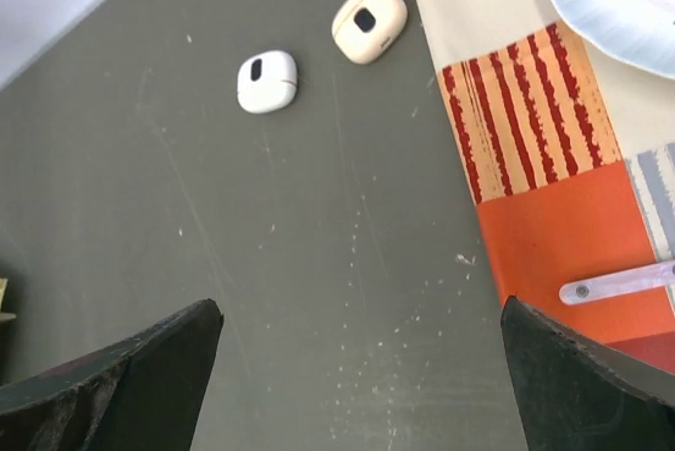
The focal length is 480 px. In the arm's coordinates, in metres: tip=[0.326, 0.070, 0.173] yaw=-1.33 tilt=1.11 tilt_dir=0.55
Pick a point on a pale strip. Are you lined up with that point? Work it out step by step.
Pale strip: pixel (665, 274)
Where the gripper would land if it went straight down: (503, 312)
Gap right in the image ≈ 0.085 m
Gap up in the image ≈ 0.018 m
Image right, in the arm's axes = (cos(yaw), sin(yaw)) = (cos(-1.33), sin(-1.33)) = (0.238, -0.971)
Image up, in the arm's axes = (-sin(yaw), cos(yaw)) = (0.971, 0.238)
Move = gap right × image right + gap up × image up = 0.085 × (0.238, -0.971) + 0.018 × (0.971, 0.238) = (0.038, -0.078) m
Target = tip + move = (0.326, 0.070) + (0.038, -0.078) = (0.364, -0.008) m
Length of the move = √(0.038² + (-0.078)²) = 0.087 m
Lined up (within 0.02 m)? 0.087 ≥ 0.02, so no
